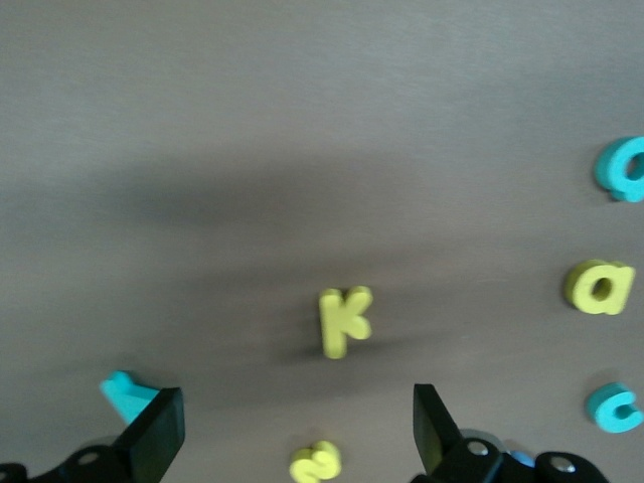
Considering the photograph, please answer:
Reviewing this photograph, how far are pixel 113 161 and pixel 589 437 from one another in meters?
0.27

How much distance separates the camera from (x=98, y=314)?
0.18m

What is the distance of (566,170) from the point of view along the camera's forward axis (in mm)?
167

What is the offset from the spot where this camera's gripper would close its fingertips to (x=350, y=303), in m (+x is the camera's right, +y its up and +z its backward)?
(0.022, 0.036, -0.014)

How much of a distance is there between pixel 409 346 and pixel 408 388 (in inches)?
0.97

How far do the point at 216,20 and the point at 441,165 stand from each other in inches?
4.19

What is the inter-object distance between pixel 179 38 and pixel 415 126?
9.9cm

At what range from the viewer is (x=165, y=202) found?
16.9cm

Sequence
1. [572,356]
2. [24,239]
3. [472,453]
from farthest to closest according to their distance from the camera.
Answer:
[572,356] > [24,239] > [472,453]

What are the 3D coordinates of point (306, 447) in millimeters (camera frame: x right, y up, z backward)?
(-10, -109, -209)

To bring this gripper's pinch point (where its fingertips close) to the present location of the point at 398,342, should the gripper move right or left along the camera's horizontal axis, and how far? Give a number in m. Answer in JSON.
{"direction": "right", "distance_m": 0.046}

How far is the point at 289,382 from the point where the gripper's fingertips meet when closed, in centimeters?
3.4

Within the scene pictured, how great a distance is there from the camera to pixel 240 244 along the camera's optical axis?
0.17 metres

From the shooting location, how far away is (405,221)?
17.3 centimetres

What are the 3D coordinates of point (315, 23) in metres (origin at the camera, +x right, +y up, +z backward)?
(-0.004, 0.086, -0.149)

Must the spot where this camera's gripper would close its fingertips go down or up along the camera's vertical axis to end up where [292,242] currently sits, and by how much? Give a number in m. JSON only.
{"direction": "up", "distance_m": 0.064}

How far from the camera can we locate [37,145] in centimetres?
16.1

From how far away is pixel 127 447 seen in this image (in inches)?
4.45

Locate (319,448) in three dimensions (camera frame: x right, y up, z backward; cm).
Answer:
(-0.3, -10.7, -20.4)

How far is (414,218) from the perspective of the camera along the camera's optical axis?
6.79 inches

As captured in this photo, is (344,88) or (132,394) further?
(132,394)

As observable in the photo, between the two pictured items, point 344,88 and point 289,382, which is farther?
point 289,382

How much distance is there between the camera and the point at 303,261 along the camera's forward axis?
0.583 feet

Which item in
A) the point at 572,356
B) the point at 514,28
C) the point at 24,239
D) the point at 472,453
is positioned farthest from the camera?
the point at 572,356

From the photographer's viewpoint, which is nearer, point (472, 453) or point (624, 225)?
point (472, 453)

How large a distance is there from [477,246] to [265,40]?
125mm

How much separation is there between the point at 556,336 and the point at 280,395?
141mm
